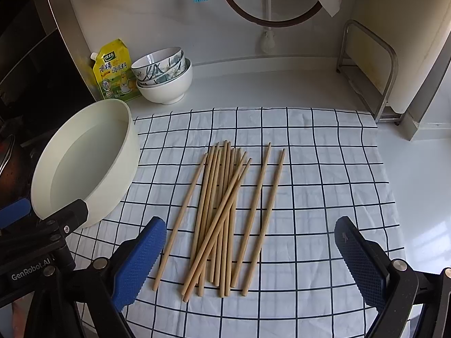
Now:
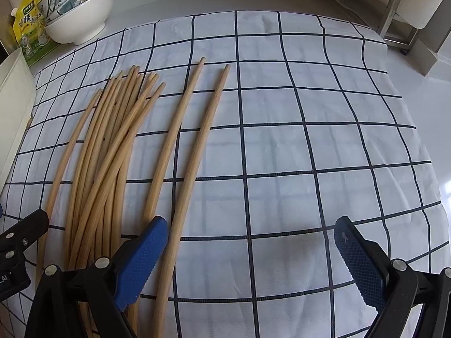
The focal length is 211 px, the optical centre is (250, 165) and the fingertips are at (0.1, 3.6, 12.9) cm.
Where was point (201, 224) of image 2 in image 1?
[274, 229]
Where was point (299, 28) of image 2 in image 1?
[324, 122]
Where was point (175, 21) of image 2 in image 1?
[250, 112]
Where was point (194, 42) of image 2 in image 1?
[263, 129]
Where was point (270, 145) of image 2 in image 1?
[305, 195]
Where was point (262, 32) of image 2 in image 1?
[302, 125]
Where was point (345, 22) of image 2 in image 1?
[353, 113]
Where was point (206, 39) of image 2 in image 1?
[270, 128]
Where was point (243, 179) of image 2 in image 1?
[293, 210]
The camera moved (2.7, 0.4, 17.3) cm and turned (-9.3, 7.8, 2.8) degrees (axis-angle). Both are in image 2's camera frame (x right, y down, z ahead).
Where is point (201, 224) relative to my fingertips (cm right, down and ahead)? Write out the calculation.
Same point in image 1: (274, 229)
Lens distortion: too large to triangulate
Estimated depth ≈ 12.3 cm
Right of the camera ≈ -3.0 cm
Down from the camera ≈ 3.6 cm
From the fingertips = (right, down, depth) - fingertips = (-3.0, 3.6, 12.3) - (0.1, 3.6, 12.9) = (-3.1, 0.0, -0.6) cm
Between the fingers? maybe
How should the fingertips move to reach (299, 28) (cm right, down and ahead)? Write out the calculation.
Same point in image 1: (324, 122)
Lens distortion: too large to triangulate
Estimated depth ≈ 18.7 cm
Right of the camera ≈ 5.3 cm
Down from the camera ≈ -14.8 cm
From the fingertips = (right, down, depth) - fingertips = (5.3, -14.8, 18.7) - (0.1, 3.6, 12.9) = (5.2, -18.4, 5.8) cm
Between the fingers? no
